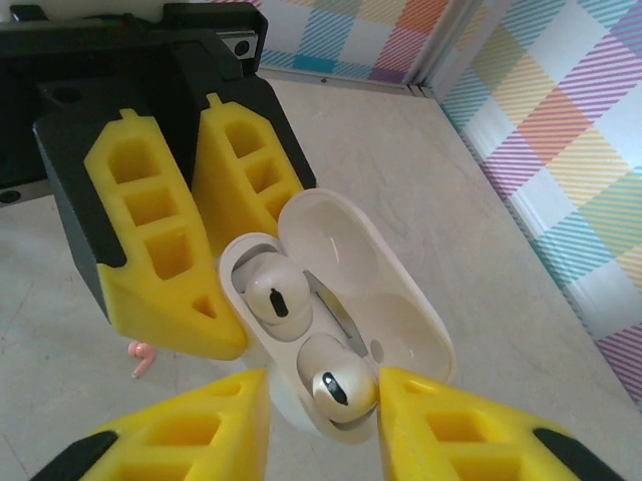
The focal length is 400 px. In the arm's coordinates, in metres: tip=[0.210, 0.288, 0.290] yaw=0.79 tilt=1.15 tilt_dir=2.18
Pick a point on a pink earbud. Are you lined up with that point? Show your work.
Pink earbud: at (143, 357)
Going straight down, the gripper lands at: (322, 390)
Offset right in the picture ≈ -0.055 m
Offset up in the picture ≈ 0.097 m
Picture right, in the arm's axes = (cos(yaw), sin(yaw)) = (cos(0.79), sin(0.79)) = (0.704, 0.710)
Picture up, in the arm's axes = (-sin(yaw), cos(yaw)) = (-0.710, 0.704)
Move = offset right × picture right + offset up × picture up = -0.055 × (0.704, 0.710) + 0.097 × (-0.710, 0.704) = (-0.108, 0.029) m
New position = tip + move = (0.210, 0.288) + (-0.108, 0.029) = (0.102, 0.317) m
Length of the move = √((-0.108)² + 0.029²) = 0.112 m
Lined up (within 0.02 m)? 0.112 ≥ 0.02, so no
